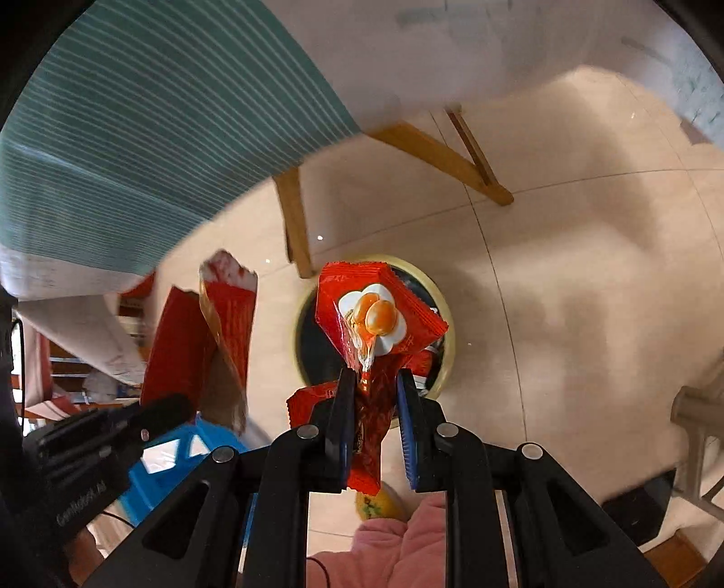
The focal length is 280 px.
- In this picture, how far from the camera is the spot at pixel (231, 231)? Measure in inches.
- 35.1 in.
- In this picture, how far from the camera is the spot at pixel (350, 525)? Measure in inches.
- 24.2 in.
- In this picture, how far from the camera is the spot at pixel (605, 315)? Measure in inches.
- 17.6 in.
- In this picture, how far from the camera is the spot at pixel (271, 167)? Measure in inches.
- 5.6 in.
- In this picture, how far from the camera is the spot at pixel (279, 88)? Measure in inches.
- 3.5 in.
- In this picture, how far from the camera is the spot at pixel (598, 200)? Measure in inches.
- 18.0 in.
